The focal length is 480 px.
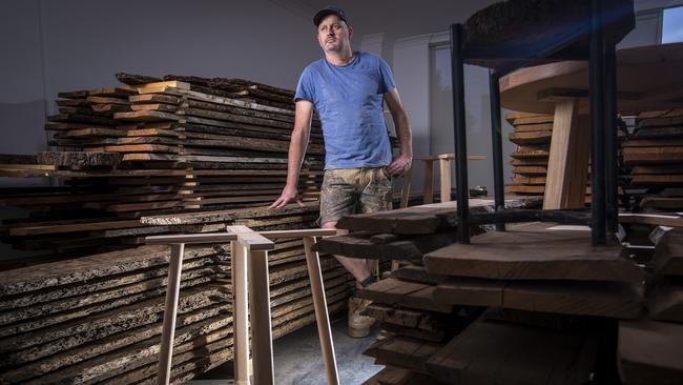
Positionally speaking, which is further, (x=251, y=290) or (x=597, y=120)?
(x=251, y=290)

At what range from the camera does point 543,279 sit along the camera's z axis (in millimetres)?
985

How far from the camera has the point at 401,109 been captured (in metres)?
3.69

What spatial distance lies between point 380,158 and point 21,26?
9.14ft

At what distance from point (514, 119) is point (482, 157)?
117 cm

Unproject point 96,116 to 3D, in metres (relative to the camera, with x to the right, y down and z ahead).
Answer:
(-1.87, -0.58, 3.68)

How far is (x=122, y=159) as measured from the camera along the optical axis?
3.24 m

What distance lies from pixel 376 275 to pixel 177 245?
245 centimetres

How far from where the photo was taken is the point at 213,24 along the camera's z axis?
5227 mm

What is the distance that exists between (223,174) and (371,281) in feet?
4.91

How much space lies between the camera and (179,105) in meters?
3.61

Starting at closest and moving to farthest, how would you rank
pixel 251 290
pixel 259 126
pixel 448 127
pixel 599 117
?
pixel 599 117, pixel 251 290, pixel 259 126, pixel 448 127

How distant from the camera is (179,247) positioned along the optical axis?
210 centimetres

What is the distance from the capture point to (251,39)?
578 centimetres

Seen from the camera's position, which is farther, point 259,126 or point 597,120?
point 259,126

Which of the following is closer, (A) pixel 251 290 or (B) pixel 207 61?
(A) pixel 251 290

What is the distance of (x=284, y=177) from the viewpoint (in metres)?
4.71

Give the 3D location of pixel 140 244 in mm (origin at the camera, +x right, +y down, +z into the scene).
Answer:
(-1430, 370, 3432)

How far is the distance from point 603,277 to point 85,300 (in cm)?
248

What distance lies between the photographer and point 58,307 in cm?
240

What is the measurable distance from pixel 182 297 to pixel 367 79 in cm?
193

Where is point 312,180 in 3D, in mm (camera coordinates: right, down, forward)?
(-300, -125, 5004)

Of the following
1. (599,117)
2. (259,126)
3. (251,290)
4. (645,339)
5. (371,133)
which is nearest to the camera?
(645,339)
